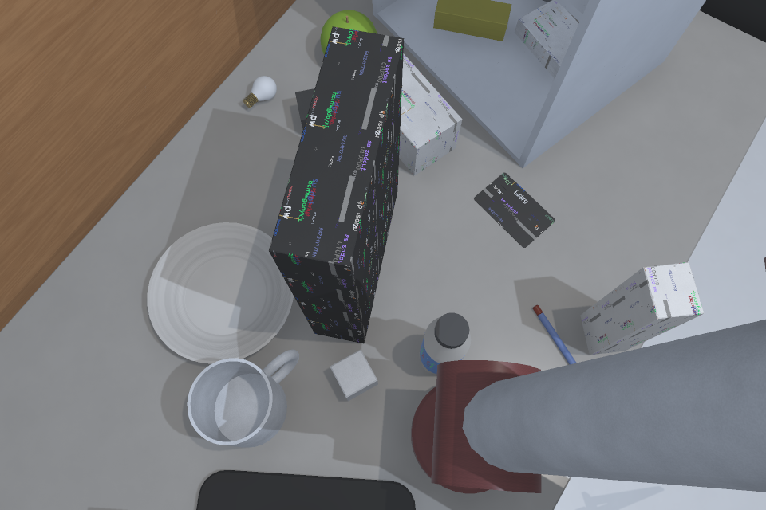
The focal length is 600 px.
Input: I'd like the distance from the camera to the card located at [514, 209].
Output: About 28.3 inches.
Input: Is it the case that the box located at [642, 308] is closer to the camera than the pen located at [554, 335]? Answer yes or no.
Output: yes
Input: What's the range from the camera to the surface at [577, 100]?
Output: It's roughly 25.9 inches from the lens.
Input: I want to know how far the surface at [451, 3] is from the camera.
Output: It's roughly 30.3 inches from the lens.
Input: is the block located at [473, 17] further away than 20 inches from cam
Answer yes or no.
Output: yes
